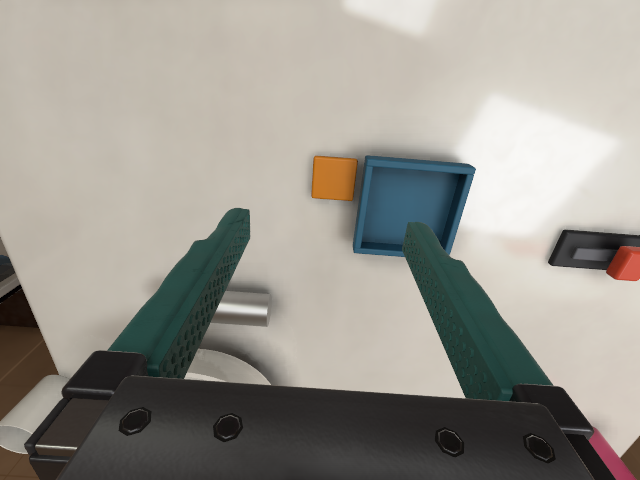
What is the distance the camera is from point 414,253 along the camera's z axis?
0.485ft

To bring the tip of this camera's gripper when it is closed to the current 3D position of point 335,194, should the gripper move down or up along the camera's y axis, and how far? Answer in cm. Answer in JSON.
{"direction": "up", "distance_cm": 4.8}

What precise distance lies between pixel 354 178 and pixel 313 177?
47 millimetres

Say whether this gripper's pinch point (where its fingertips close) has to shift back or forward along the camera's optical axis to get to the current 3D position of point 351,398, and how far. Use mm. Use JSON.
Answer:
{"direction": "back", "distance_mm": 109}

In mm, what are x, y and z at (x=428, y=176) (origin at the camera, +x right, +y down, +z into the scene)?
(122, -72, 360)

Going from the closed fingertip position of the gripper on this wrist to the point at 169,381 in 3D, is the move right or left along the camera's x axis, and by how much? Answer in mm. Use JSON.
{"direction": "left", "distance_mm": 32}

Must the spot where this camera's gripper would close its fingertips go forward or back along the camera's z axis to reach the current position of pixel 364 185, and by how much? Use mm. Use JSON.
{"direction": "forward", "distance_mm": 178}

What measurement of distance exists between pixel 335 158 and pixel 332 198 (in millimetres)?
47

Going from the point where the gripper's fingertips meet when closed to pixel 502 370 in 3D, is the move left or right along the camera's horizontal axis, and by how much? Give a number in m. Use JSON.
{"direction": "right", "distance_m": 0.043}

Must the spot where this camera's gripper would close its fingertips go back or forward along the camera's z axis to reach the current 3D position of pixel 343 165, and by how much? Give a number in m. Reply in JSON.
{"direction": "forward", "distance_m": 0.190}

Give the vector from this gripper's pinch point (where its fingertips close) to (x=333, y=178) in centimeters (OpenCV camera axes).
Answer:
(1.1, -6.5, 19.7)

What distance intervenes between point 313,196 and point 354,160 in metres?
0.063

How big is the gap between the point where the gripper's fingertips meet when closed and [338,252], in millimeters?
253

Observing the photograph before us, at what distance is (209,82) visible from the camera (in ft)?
1.081

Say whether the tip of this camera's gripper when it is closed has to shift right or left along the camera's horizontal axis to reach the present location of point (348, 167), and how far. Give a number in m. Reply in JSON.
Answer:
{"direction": "right", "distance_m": 0.028}

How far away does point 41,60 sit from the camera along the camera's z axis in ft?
1.060

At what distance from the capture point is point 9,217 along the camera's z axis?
15.92 inches

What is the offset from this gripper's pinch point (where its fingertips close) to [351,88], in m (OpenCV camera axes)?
(0.028, -0.151, 0.162)

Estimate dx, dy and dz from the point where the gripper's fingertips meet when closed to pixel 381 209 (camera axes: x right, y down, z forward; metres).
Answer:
(0.069, -0.031, 0.211)

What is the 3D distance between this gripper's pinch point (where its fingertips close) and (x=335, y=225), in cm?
23.4
